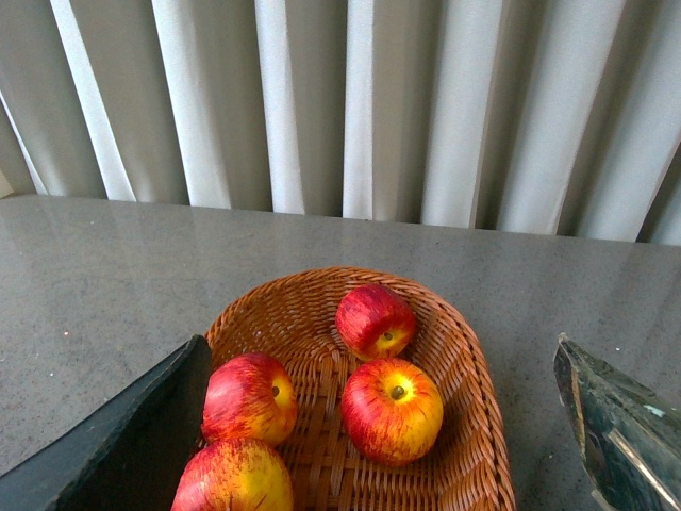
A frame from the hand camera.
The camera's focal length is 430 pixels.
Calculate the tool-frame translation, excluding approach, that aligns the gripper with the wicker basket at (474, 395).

8.8 centimeters to the right, 16.8 centimeters down

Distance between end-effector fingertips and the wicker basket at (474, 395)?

About 23.5 centimeters

